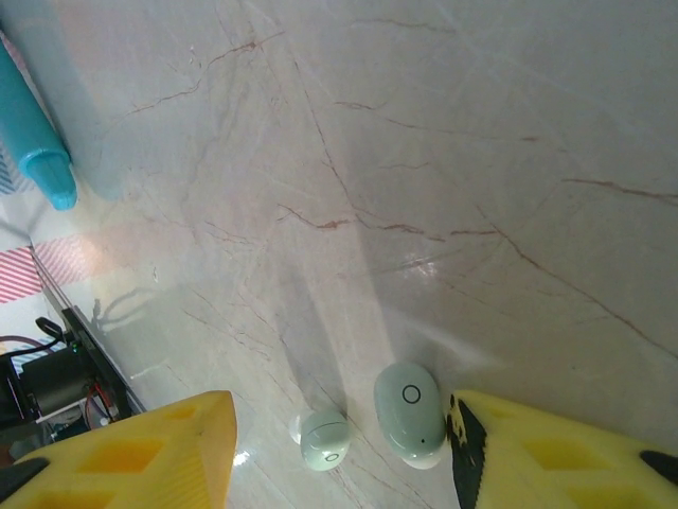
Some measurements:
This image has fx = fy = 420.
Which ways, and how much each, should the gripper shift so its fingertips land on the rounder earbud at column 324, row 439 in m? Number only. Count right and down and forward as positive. (-0.004, 0.035, 0.022)
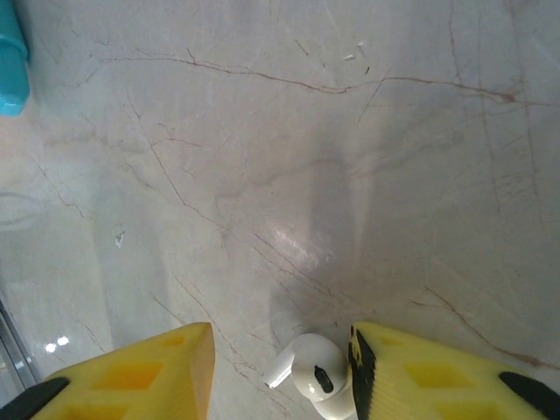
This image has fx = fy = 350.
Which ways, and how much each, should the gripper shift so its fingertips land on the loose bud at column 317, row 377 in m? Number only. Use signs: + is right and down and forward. (0.010, 0.009, -0.005)
